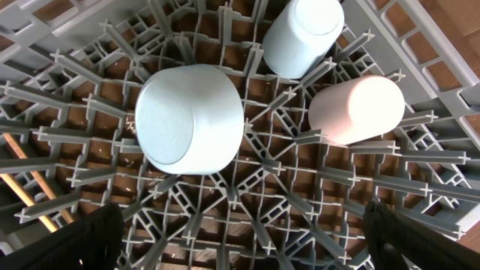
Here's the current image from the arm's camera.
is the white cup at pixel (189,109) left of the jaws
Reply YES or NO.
YES.
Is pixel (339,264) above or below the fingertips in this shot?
Pixel (339,264) appears below the fingertips in the shot.
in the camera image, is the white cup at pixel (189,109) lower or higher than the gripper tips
The white cup at pixel (189,109) is higher in the camera image.
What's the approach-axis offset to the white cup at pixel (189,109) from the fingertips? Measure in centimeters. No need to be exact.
Around 12 cm forward.
